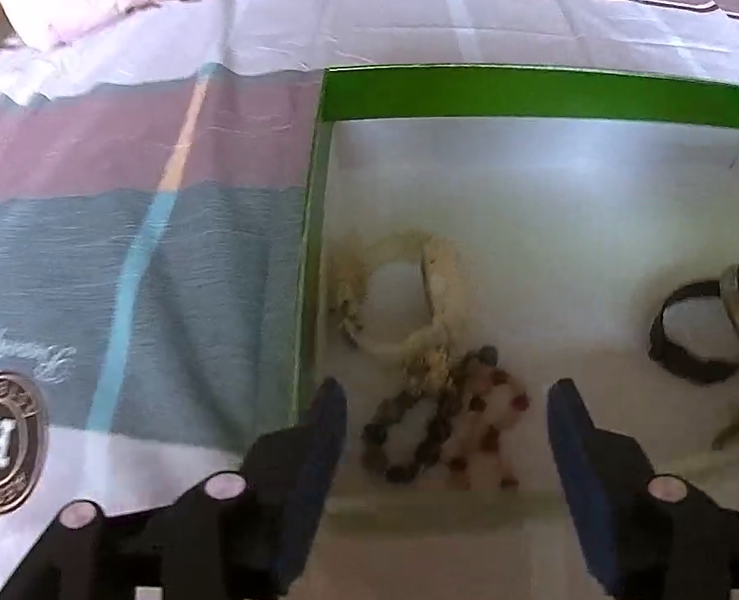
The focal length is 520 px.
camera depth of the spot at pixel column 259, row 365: 242 millimeters
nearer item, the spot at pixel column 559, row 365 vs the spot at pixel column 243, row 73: The spot at pixel column 559, row 365
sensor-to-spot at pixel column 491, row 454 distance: 210 millimeters
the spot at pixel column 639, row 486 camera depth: 74 millimeters
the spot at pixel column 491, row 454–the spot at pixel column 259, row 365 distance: 114 millimeters
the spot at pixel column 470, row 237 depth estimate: 270 millimeters
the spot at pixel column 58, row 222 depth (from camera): 298 millimeters
